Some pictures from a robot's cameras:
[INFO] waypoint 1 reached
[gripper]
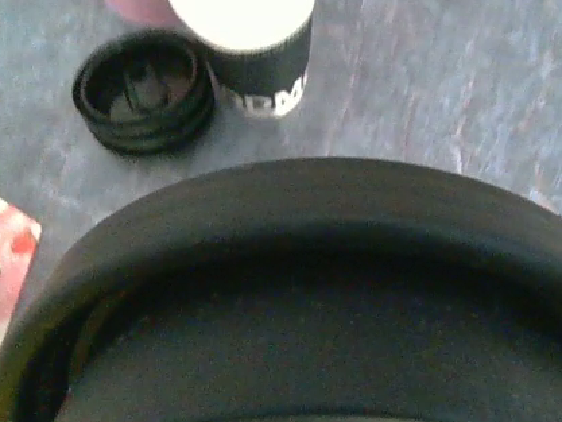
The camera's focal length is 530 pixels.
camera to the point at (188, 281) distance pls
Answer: 0.063 m
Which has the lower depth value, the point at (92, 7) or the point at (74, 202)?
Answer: The point at (74, 202)
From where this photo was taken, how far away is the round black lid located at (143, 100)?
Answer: 0.377 m
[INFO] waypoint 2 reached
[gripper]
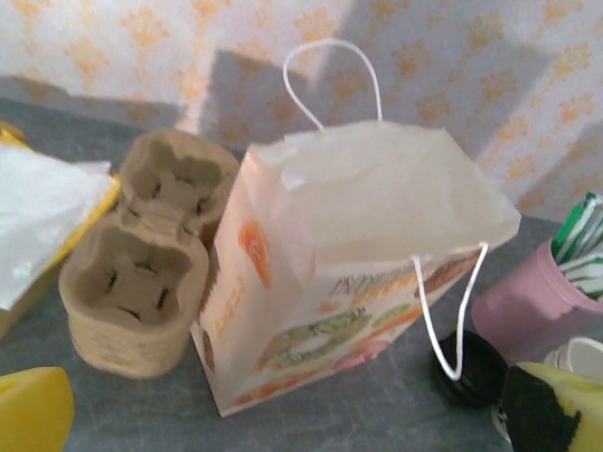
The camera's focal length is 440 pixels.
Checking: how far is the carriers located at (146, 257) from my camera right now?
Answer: 0.389 m
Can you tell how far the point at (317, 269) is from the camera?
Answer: 0.255 m
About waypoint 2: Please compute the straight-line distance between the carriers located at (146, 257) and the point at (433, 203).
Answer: 0.279 m
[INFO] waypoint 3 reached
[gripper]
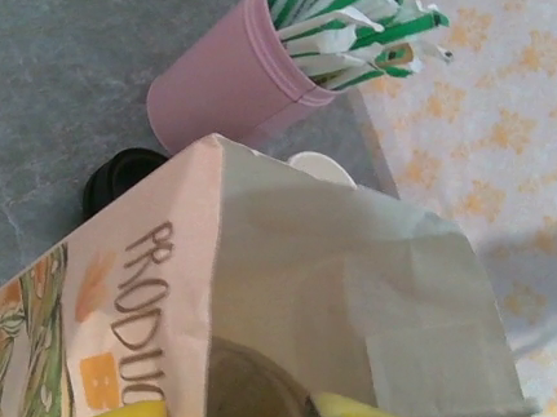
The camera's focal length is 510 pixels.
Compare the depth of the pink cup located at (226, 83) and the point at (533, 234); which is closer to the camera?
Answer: The pink cup located at (226, 83)
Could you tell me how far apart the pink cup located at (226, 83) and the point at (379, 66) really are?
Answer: 0.115 m
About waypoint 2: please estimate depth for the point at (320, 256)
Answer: 0.260 m
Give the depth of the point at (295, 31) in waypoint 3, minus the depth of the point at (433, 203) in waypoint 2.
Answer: -0.092 m
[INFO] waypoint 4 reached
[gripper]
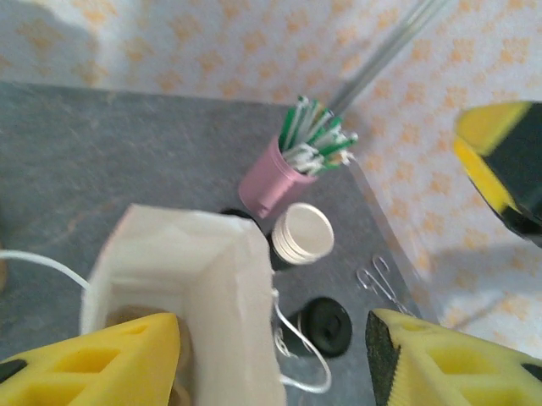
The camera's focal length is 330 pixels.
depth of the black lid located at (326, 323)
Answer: 0.476 m
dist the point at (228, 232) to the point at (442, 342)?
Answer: 0.273 m
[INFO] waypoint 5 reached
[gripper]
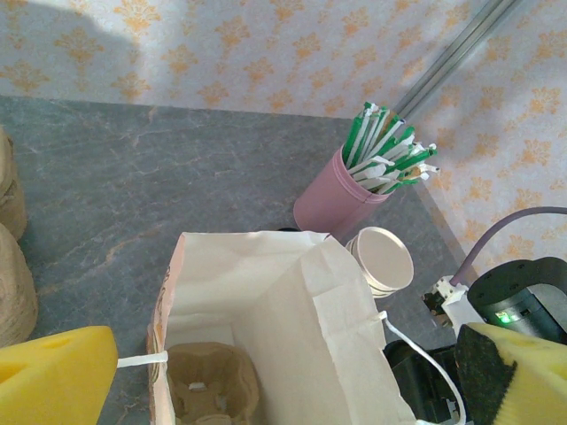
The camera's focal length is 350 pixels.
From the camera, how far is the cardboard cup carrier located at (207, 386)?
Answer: 0.417 m
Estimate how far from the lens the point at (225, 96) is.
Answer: 0.657 m
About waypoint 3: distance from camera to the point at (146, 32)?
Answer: 0.487 m
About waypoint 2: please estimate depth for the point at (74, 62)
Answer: 0.584 m
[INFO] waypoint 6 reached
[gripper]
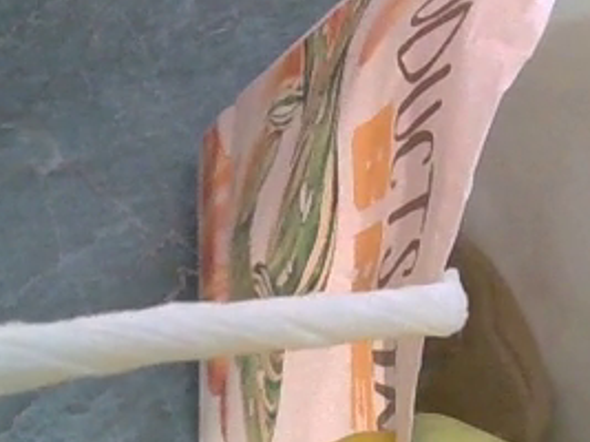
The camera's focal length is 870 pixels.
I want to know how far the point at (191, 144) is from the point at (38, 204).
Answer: 0.063 m
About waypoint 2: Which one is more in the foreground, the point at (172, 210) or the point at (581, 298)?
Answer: The point at (172, 210)
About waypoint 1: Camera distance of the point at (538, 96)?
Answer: 0.382 m
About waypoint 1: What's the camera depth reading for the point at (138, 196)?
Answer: 0.385 m
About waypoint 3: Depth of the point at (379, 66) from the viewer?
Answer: 0.350 m
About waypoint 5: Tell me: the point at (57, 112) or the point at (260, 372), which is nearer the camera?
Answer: The point at (260, 372)
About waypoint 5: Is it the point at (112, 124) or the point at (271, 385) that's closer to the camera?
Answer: The point at (271, 385)
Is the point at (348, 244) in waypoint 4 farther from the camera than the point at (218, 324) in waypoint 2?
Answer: Yes
